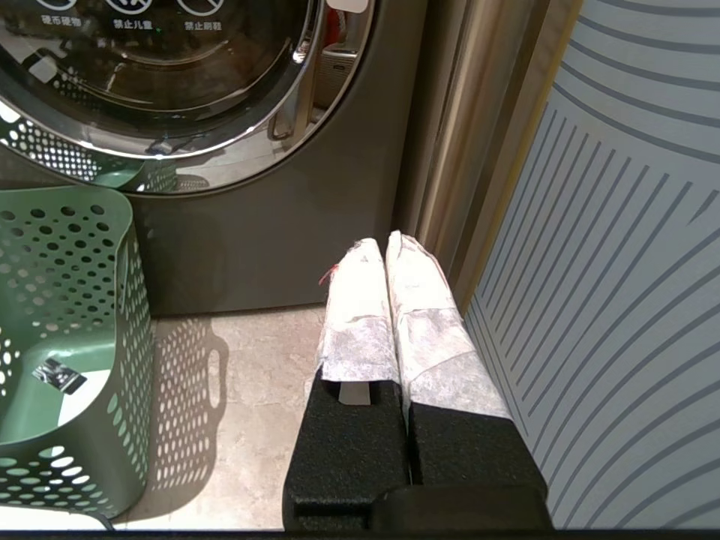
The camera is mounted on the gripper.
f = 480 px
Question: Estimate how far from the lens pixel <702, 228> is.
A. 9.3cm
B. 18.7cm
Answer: B.

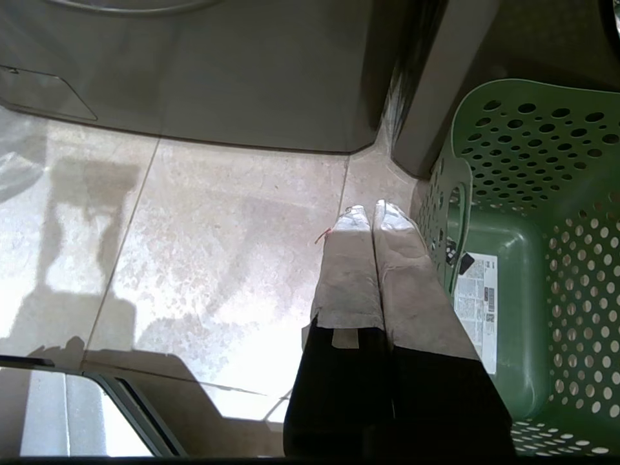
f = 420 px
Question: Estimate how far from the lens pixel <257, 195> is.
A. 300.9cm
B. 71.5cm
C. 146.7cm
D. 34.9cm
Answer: B.

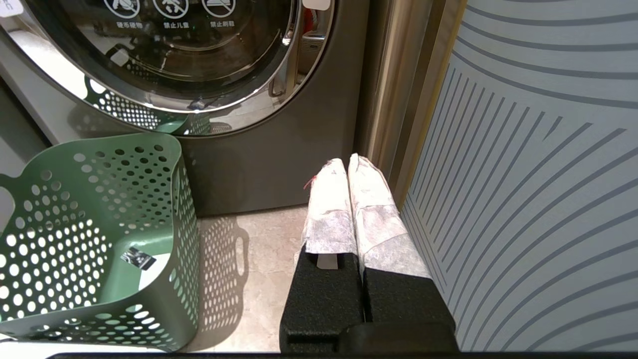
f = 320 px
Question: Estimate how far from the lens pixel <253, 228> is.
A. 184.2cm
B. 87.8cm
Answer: B.

